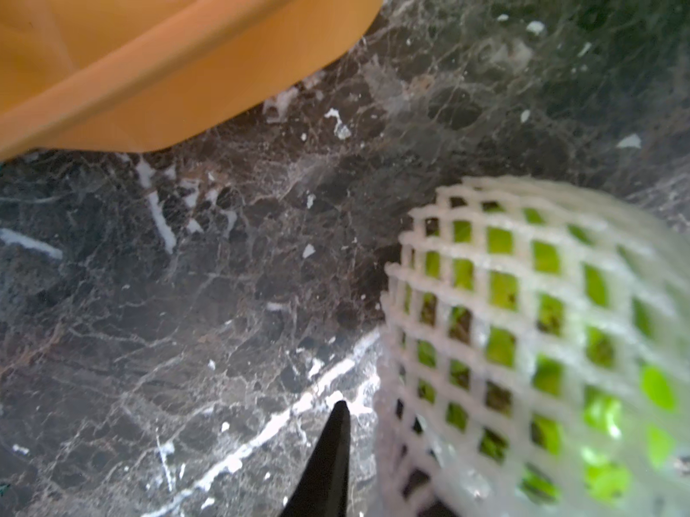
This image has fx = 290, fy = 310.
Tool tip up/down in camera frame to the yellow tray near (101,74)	up
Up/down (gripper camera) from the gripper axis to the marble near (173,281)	up
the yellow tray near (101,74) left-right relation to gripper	left
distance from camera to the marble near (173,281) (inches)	5.2
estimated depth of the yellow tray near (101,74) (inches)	2.2
